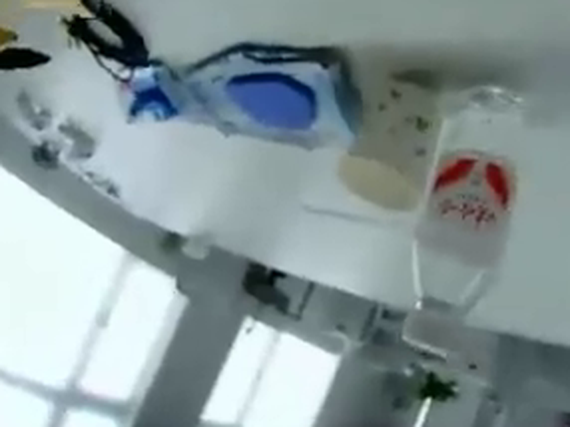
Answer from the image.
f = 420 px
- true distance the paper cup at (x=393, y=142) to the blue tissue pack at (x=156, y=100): 33 cm
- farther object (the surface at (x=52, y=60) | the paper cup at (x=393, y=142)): the surface at (x=52, y=60)
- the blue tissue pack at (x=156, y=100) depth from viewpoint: 49 cm
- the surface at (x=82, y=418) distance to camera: 252 cm
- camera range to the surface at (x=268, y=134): 46 cm
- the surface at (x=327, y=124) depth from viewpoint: 39 cm
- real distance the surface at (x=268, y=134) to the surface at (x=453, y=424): 543 cm
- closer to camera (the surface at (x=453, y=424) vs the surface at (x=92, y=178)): the surface at (x=92, y=178)
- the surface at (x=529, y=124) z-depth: 27 cm
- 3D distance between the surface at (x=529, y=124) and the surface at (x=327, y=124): 18 cm
